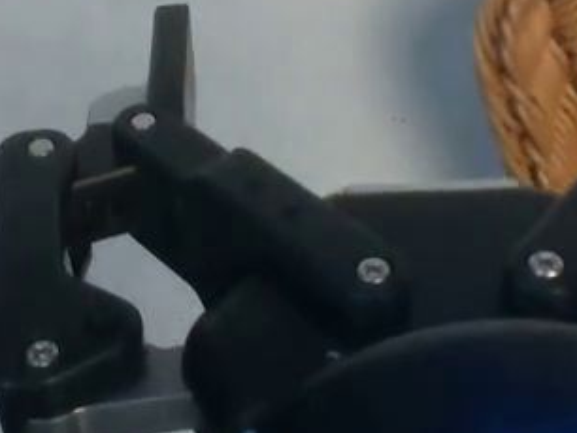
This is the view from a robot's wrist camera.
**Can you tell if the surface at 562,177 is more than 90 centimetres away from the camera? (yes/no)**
no

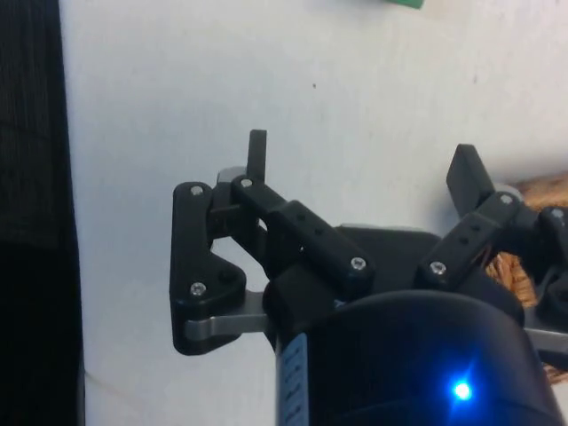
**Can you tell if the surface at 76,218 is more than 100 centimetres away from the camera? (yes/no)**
no

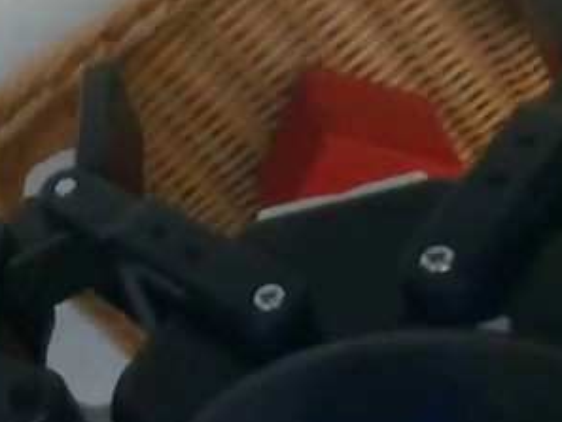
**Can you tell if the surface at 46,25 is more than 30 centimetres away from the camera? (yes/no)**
yes

